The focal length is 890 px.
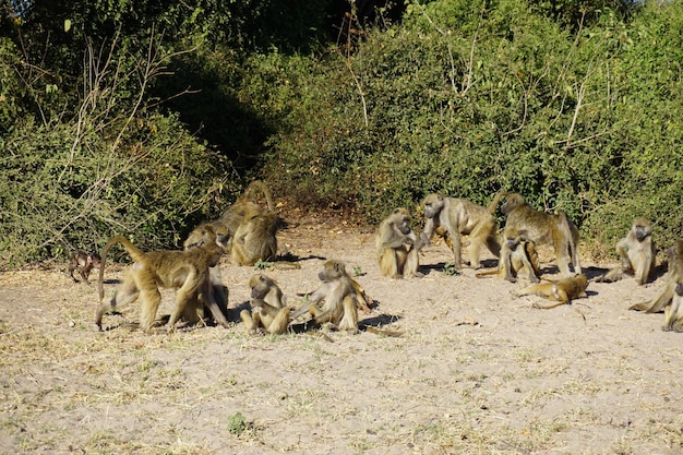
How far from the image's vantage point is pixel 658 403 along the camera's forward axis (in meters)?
7.39

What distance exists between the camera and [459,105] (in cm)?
1547

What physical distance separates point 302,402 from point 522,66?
9.83 meters

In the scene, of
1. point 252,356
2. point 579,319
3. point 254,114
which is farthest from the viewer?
point 254,114

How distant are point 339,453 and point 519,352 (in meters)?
2.91

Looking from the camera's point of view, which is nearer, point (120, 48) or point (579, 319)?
point (579, 319)

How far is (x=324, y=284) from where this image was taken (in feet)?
30.3

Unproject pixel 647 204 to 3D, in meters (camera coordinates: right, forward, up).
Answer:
(4.54, 13.17, 0.34)

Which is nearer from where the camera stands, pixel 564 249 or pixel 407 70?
pixel 564 249

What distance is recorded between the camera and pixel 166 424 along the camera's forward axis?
6.71 meters

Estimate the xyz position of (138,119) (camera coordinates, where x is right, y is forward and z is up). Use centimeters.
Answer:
(-345, 1502, 183)

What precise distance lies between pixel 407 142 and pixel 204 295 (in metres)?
7.18

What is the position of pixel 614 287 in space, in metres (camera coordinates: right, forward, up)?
(3.61, 11.73, -0.79)

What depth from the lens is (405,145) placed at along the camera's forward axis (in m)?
15.6

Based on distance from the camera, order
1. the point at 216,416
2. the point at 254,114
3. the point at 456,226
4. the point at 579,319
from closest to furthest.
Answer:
1. the point at 216,416
2. the point at 579,319
3. the point at 456,226
4. the point at 254,114

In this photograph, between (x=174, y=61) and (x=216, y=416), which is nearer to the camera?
(x=216, y=416)

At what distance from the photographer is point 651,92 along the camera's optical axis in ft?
51.9

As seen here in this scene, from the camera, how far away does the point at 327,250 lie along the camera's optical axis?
46.7ft

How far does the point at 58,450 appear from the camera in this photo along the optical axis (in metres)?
6.27

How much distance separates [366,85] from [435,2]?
180 inches

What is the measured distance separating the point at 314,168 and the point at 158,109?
9.96ft

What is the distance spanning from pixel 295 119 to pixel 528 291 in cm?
857

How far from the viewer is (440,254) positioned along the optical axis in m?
13.9
